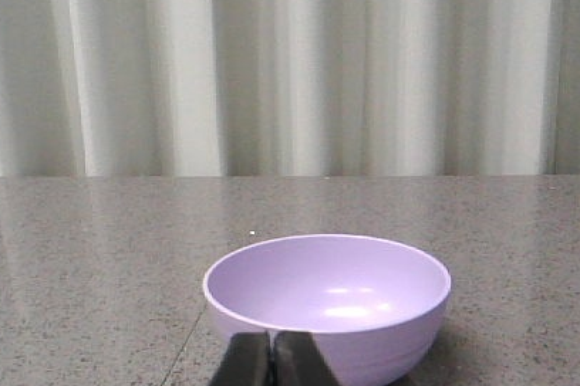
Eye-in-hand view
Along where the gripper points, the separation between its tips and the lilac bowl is 28 cm.
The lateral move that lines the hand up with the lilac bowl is 6 cm to the right.
